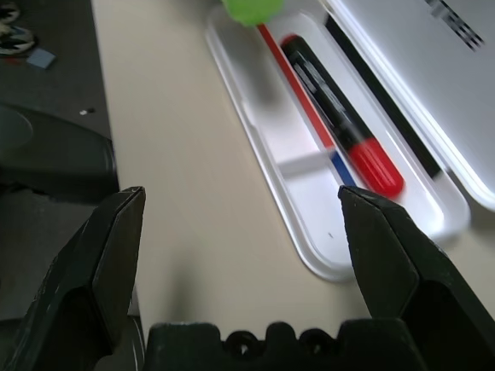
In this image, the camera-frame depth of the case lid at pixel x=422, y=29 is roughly 18 cm.
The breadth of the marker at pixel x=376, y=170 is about 2 cm.
